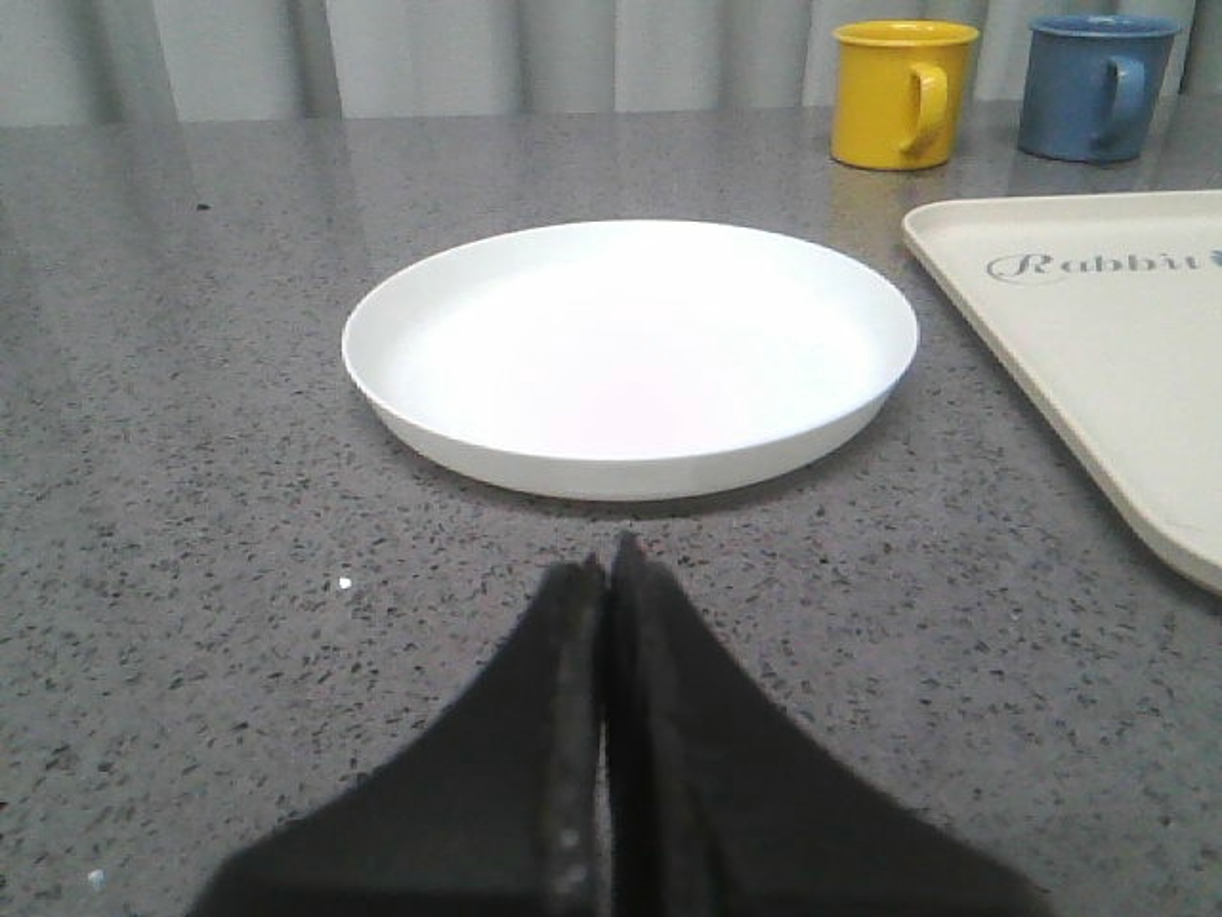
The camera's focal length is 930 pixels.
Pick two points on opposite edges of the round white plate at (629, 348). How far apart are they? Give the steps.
Physical size ≈ 17.0 cm
Edges: (342, 361), (913, 361)
Size in the image = 913 - 342 = 571 px
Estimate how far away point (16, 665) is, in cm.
20.4
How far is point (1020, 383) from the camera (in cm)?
28.8
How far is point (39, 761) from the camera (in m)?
0.181
